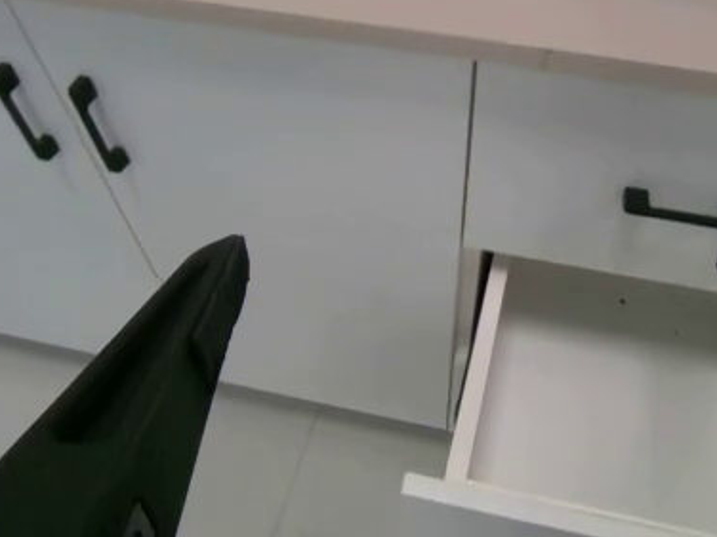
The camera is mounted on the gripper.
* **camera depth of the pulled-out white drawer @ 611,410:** 627 millimetres.
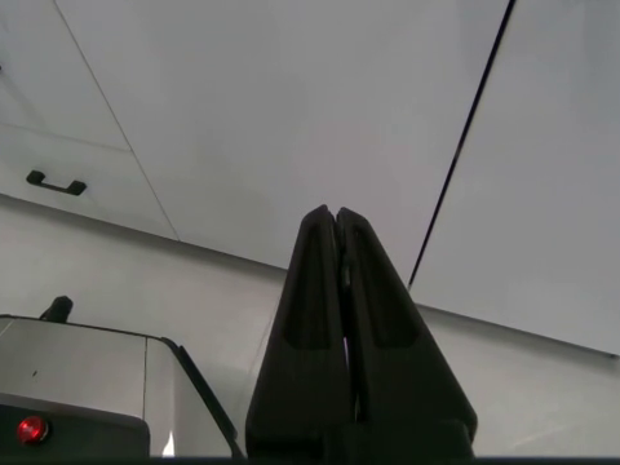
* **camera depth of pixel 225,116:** 408 millimetres.
